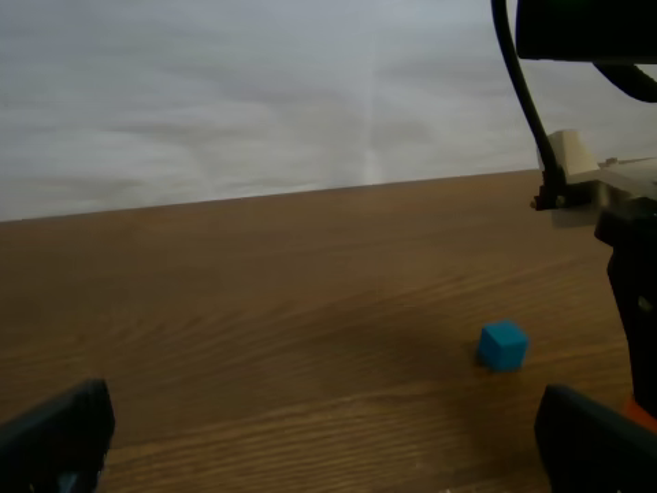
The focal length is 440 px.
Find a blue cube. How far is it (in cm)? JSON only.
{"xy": [503, 344], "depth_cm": 34.1}
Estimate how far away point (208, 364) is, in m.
0.355
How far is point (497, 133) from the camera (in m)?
0.699
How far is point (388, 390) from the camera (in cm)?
33.3
